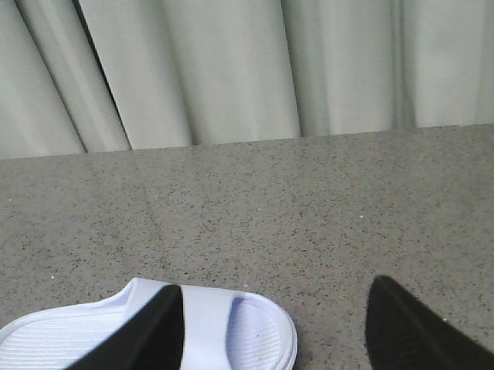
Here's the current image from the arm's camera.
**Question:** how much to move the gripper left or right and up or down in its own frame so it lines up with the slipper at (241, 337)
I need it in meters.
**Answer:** 0.026 meters left, 0.143 meters down

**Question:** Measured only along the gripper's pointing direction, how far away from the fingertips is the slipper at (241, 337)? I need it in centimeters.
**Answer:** About 16.5 centimeters

